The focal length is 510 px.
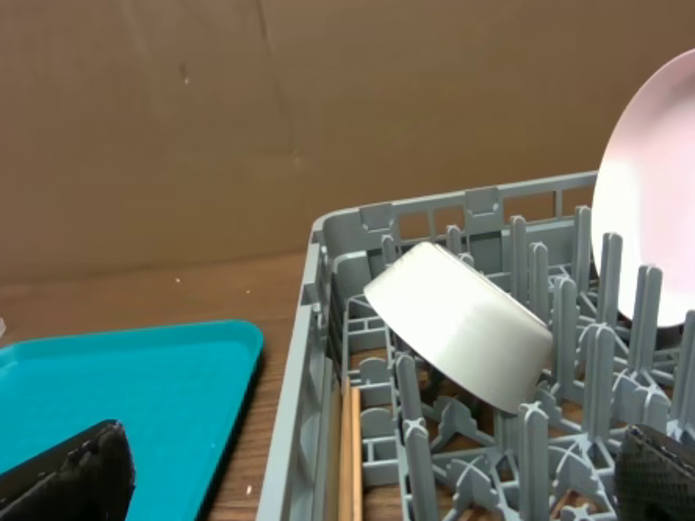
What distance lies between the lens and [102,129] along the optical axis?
2.011 feet

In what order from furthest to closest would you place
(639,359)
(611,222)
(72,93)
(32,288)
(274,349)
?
(32,288)
(72,93)
(274,349)
(611,222)
(639,359)

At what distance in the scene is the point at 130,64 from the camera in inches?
22.69

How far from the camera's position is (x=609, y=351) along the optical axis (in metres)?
0.268

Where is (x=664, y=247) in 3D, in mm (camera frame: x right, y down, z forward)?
(228, -9, 352)

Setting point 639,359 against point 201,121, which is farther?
point 201,121

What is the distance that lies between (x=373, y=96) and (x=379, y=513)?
42.7cm

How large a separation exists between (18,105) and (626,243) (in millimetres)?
668

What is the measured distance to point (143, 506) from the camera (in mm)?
326

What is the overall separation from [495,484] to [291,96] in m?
0.450

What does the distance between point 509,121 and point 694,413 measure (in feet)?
1.209

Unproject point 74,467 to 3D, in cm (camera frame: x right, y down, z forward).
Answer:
(-4.2, 3.2, 8.0)

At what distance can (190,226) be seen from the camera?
2.153 ft

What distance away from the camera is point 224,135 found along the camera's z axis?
600mm

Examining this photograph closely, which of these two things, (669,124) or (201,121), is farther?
(201,121)

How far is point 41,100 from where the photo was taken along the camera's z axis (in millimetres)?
607

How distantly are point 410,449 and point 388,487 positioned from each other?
0.096 m

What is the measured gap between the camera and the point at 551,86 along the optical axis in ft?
1.761

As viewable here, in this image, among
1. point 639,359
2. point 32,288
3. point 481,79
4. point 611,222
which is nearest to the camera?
point 639,359

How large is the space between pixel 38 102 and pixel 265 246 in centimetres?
31.0

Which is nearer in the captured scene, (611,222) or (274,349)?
(611,222)

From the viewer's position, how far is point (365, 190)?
60.9 cm

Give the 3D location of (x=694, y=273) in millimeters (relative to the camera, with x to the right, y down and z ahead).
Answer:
(225, 8, 316)
